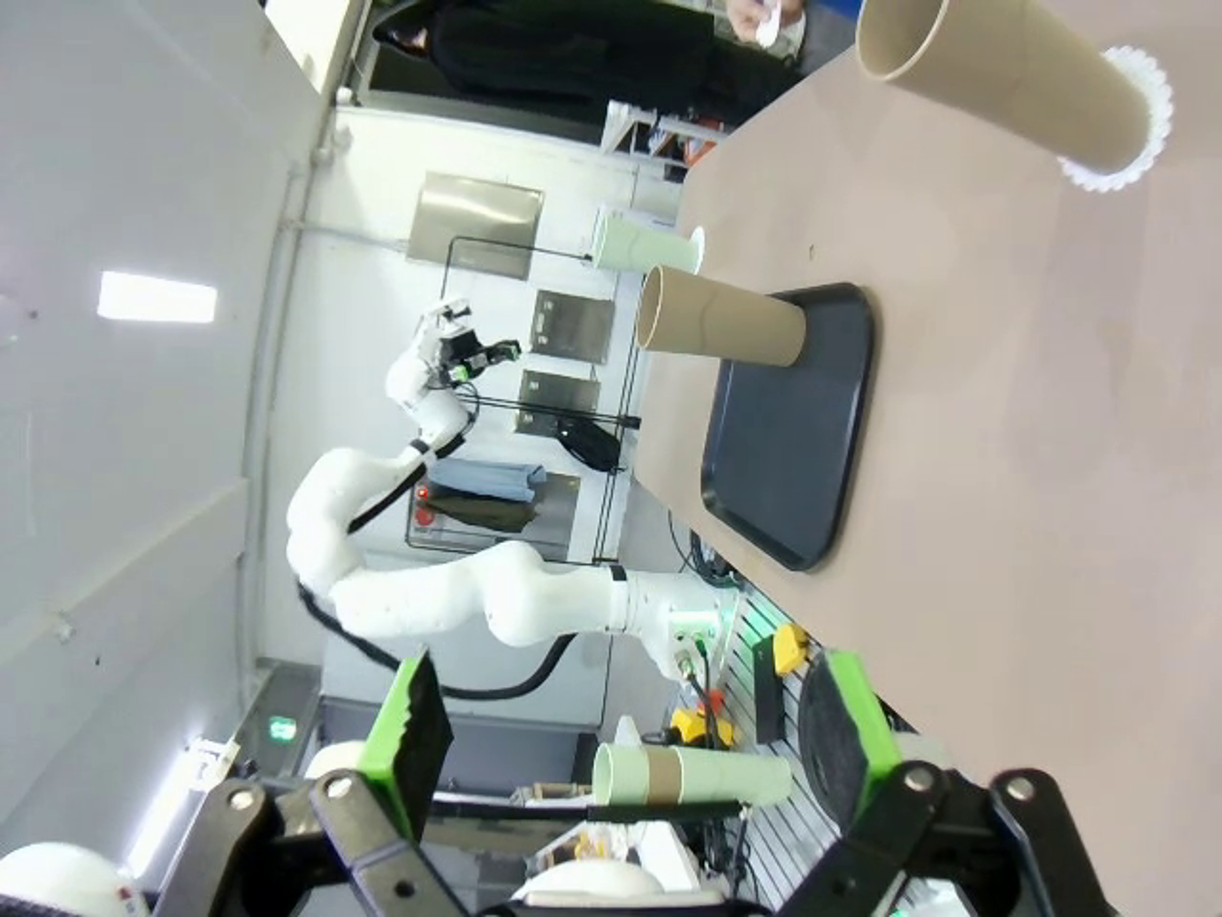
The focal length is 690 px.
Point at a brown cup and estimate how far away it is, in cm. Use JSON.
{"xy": [690, 314], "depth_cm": 63.0}
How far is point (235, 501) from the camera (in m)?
3.71
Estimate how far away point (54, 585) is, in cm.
197.8
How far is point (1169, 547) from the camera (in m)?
0.26
